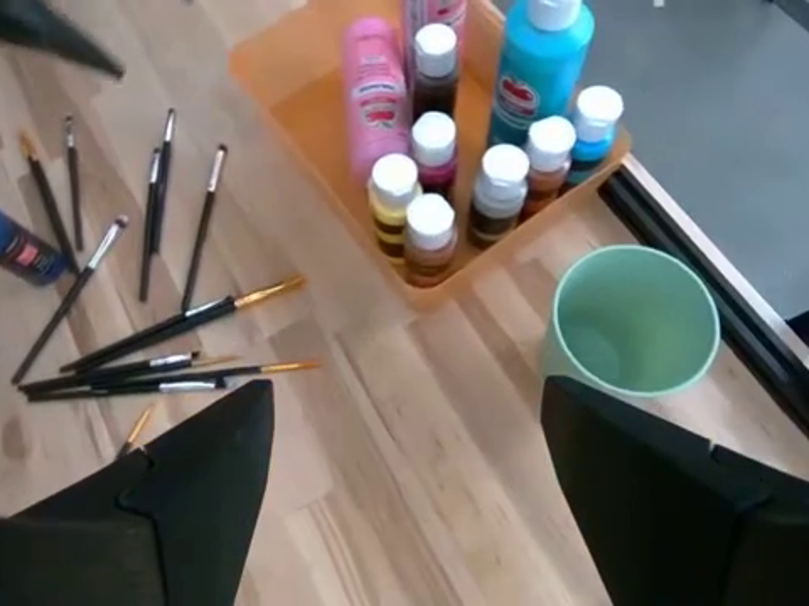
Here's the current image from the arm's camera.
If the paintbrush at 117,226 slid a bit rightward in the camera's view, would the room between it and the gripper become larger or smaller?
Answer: Smaller
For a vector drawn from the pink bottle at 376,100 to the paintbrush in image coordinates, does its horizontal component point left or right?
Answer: Left
